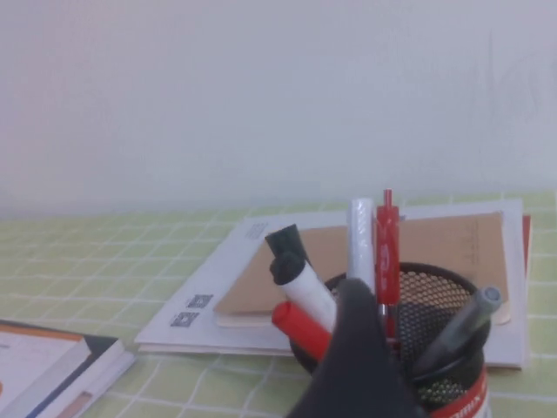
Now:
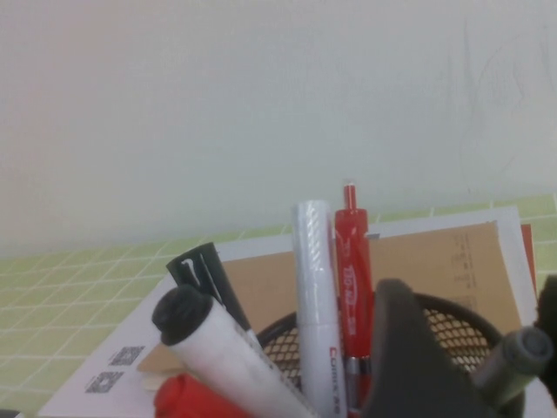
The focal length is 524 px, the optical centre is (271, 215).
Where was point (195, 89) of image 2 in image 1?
[253, 82]
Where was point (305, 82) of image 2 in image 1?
[349, 82]
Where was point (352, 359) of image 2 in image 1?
[383, 305]
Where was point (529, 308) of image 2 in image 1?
[518, 285]
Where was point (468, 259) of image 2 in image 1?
[475, 241]
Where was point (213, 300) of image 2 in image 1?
[305, 261]
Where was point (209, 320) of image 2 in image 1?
[303, 273]
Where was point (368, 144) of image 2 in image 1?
[400, 138]
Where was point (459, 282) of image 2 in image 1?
[465, 260]
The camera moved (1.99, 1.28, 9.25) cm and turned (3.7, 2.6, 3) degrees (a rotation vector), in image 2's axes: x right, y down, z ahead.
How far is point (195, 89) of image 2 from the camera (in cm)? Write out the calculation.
In image 1: (253, 82)
Lens distortion: small
Corrected for the turn = (253, 82) rotated by (-3.7, -2.6, -3) degrees = (224, 119)
Shift in y = 119 − 89 = 30 px
Pixels from centre = 119 − 215 = -96 px
Depth = (focal length × move down − pixels from centre × move ahead) / shift = (524 × 1.28 − (-96) × 9.25) / 30 = (670.72 − (-888)) / 30 = 1558.72 / 30 = 52.0 cm
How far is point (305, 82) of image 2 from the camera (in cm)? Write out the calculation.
In image 1: (349, 82)
Lens distortion: small
Corrected for the turn = (349, 82) rotated by (-3.7, -2.6, -3) degrees = (318, 115)
Shift in y = 115 − 82 = 33 px
Pixels from centre = 115 − 215 = -100 px
Depth = (focal length × move down − pixels from centre × move ahead) / shift = (524 × 1.28 − (-100) × 9.25) / 33 = (670.72 − (-925)) / 33 = 1595.72 / 33 = 48.4 cm
